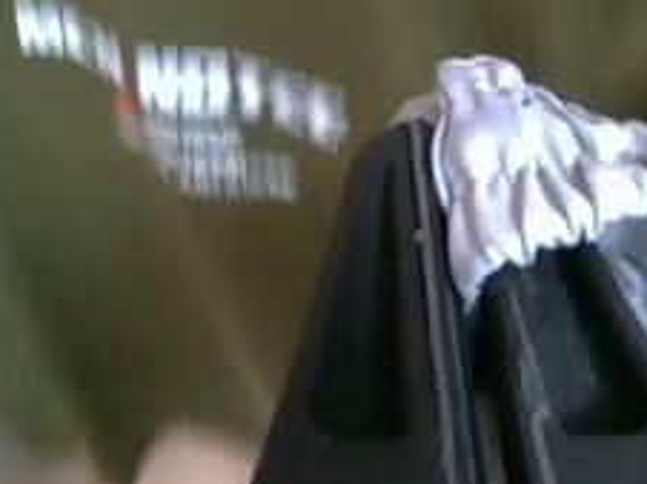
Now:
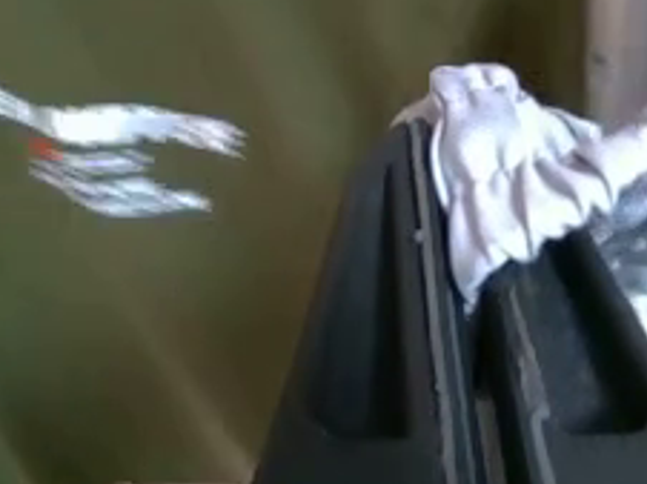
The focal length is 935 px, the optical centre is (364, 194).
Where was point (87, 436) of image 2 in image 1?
[138, 380]
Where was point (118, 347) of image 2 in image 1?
[183, 301]
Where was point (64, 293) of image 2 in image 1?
[133, 241]
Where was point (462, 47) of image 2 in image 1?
[635, 55]
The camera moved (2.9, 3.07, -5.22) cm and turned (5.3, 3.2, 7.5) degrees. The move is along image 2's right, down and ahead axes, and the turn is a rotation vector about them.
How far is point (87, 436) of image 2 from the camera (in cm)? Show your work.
Match in image 1: (138, 380)
Lens distortion: small
Corrected for the turn = (138, 380) rotated by (-5.3, -3.2, -7.5) degrees = (109, 508)
Disparity in y = 508 - 436 = 72 px
Pixels from centre = 508 - 194 = 314 px
Depth = (focal length * move down - pixels from centre * move ahead) / disparity = (935 * 3.07 - 314 * (-5.22)) / 72 = (2870.45 - (-1639.08)) / 72 = 4509.53 / 72 = 62.6 cm
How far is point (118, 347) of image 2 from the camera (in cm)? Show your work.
Match in image 1: (183, 301)
Lens distortion: small
Corrected for the turn = (183, 301) rotated by (-5.3, -3.2, -7.5) degrees = (147, 418)
Disparity in y = 418 - 347 = 71 px
Pixels from centre = 418 - 194 = 224 px
Depth = (focal length * move down - pixels from centre * move ahead) / disparity = (935 * 3.07 - 224 * (-5.22)) / 71 = (2870.45 - (-1169.28)) / 71 = 4039.73 / 71 = 56.9 cm
